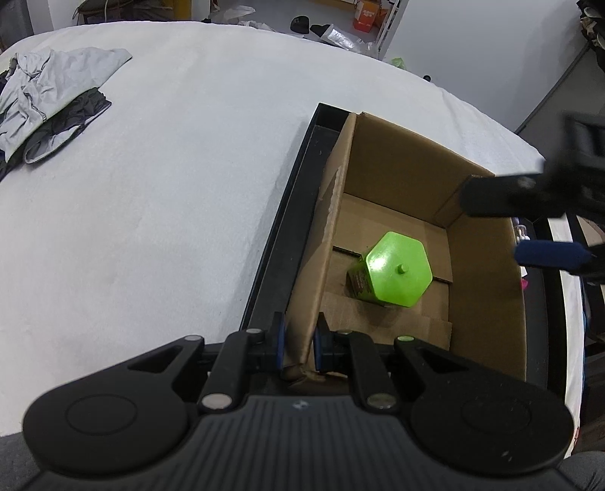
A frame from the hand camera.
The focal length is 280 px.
Give me the range from the camera to the spot at (489, 126). (Unit: centimetres) A rough figure will do. Spell it out.
forty-six centimetres
Give me the range from the camera to the spot at (424, 280). (Unit: centimetres) A rough figure will do. Spell it out.
nineteen centimetres
Give me the range from the camera to the spot at (526, 316). (Unit: centimetres) A rough figure will do. Spell it out.
twenty-eight centimetres
Give me the range from the camera to the spot at (450, 118). (Unit: centimetres) A rough figure will do. Spell it out.
forty-three centimetres
Give me the range from the camera to the spot at (113, 47). (Unit: centimetres) A rough figure will do. Spell it out.
thirty-eight centimetres
Give me the range from the camera to the spot at (92, 320). (Unit: centimetres) A rough figure will do. Spell it out.
nineteen centimetres
